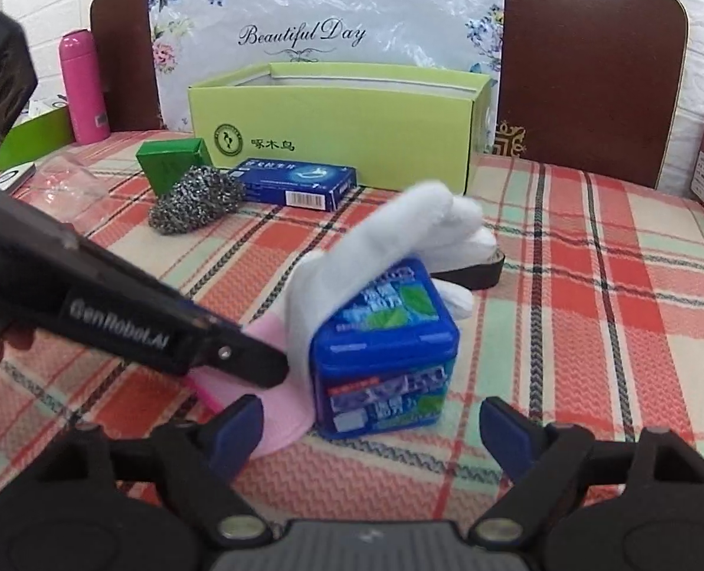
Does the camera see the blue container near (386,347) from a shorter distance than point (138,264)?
Yes
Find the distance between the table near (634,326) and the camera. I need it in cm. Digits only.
23.2
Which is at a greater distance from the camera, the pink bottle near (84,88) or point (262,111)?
pink bottle near (84,88)
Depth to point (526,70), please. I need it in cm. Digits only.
41.1
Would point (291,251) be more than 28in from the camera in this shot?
No
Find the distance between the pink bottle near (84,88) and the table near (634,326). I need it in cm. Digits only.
76.3
